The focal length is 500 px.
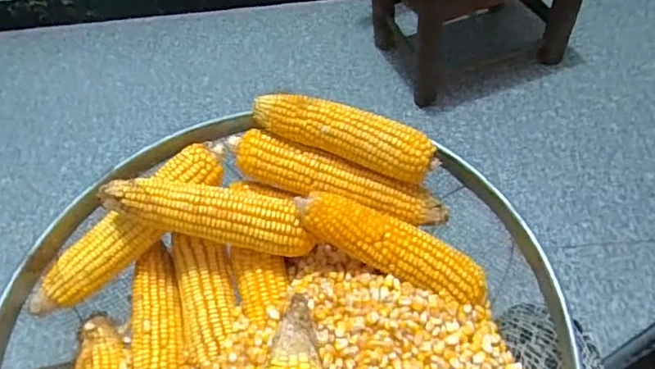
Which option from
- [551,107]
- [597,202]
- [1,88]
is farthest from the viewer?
[1,88]

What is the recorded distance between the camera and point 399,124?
1.619 ft

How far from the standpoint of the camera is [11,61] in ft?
4.248

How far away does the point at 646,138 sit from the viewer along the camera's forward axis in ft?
3.208

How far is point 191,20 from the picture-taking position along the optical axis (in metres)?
1.326

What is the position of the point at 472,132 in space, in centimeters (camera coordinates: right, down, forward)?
(30.7, -11.0, 104.8)

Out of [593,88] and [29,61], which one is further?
[29,61]

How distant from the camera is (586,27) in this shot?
3.844 ft

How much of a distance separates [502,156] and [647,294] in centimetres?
34.8

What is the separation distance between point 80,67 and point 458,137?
94.7cm

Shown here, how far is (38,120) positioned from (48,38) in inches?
11.33

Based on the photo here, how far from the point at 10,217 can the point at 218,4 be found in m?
0.732

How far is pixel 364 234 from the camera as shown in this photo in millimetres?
461

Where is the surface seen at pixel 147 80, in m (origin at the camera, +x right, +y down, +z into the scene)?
(-0.444, -0.256, 1.228)

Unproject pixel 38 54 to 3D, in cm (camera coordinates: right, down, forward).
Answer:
(-75.1, -33.7, 128.9)

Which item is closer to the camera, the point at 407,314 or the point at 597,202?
the point at 407,314

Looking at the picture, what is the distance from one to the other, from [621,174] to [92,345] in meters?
0.934

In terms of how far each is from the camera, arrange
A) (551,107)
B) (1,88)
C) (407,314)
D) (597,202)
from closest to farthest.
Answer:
(407,314)
(597,202)
(551,107)
(1,88)

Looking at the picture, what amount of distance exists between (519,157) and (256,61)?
65.6 cm

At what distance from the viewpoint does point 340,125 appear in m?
0.500

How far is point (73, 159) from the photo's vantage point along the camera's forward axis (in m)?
1.106

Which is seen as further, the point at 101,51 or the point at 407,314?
the point at 101,51

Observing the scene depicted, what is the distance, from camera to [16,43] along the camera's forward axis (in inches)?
51.94
